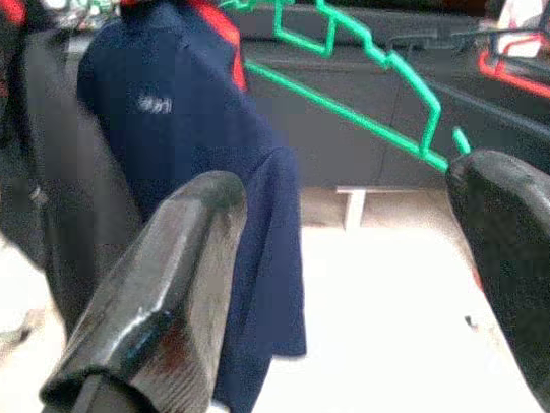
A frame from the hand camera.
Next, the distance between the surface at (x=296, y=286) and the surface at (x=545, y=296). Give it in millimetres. roughly 237 millimetres
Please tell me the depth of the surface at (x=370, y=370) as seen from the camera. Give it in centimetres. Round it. It's 94 centimetres away.
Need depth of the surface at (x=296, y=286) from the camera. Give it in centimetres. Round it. Somewhere near 30 centimetres.
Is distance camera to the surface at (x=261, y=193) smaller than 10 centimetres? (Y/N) N
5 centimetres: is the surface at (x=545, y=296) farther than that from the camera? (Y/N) Y
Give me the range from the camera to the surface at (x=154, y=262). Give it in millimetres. I'd estimate 63 millimetres.
